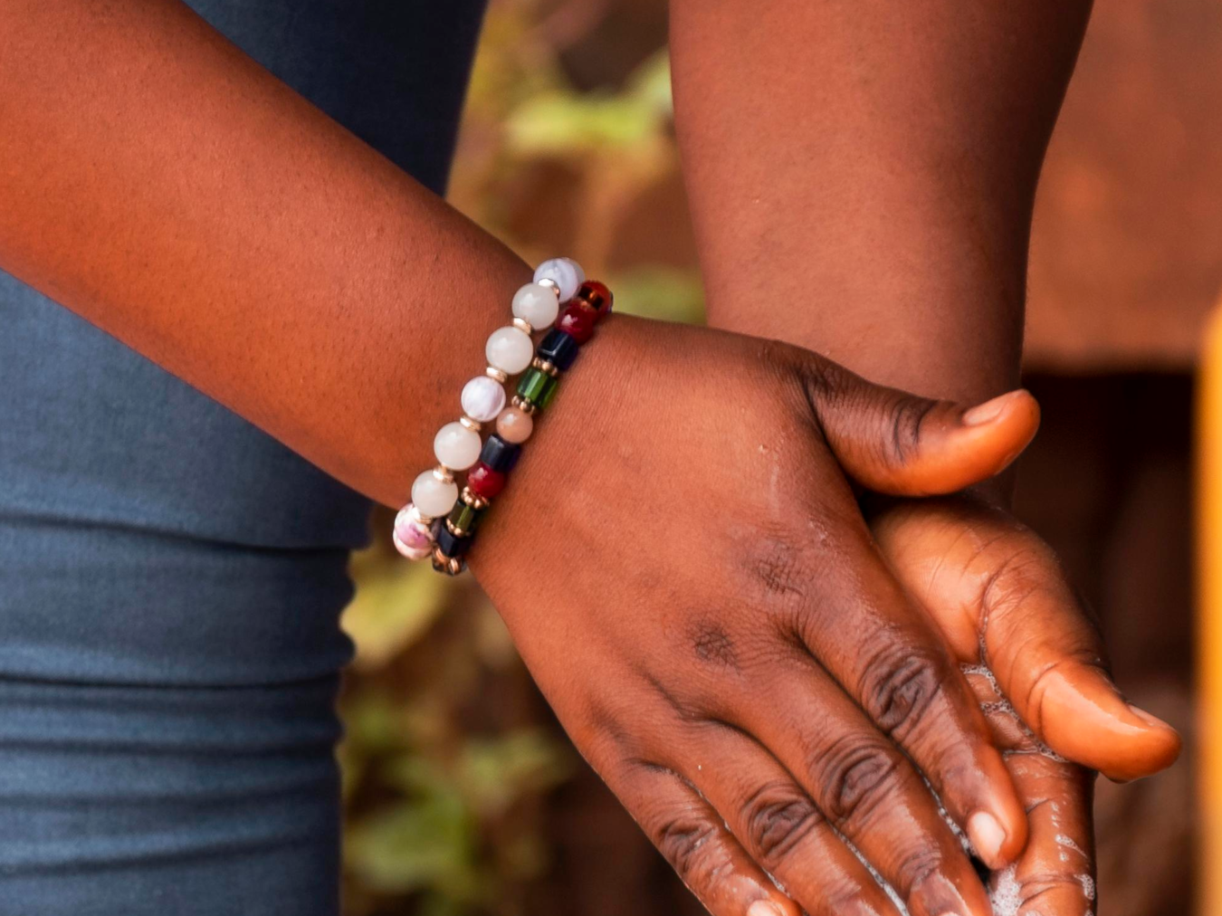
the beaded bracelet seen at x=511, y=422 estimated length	71 millimetres
